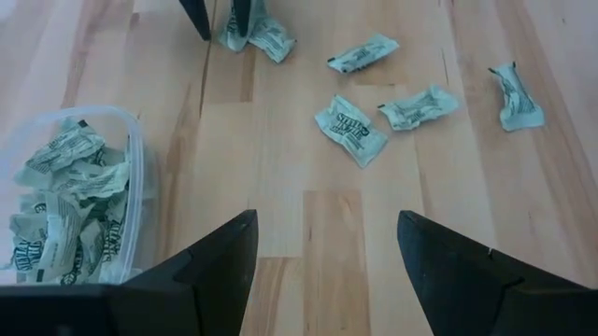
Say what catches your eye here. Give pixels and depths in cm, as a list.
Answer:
- tub (76, 195): 19.2 cm

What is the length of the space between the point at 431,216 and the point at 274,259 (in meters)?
0.115

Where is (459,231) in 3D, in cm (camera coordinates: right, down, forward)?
(11.0, 4.3, 20.9)

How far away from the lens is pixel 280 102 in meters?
0.255

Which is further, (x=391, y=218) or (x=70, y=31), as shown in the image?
(x=70, y=31)

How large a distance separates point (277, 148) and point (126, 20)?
0.701 feet

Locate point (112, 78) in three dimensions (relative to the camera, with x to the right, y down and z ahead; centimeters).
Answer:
(-17.3, -8.4, 27.5)

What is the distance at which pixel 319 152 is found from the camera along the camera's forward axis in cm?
23.6

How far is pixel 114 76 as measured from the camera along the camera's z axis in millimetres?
276

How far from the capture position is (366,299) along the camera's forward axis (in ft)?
0.650

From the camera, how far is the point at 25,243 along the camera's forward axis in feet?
0.581

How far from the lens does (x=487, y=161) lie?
22.5 cm

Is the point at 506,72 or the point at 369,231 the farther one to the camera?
the point at 506,72

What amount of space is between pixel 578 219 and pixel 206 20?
0.329 m

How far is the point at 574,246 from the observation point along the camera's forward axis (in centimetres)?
20.1

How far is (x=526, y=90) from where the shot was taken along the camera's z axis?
244 millimetres

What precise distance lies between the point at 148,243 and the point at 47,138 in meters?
0.139

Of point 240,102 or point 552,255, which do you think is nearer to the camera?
point 552,255
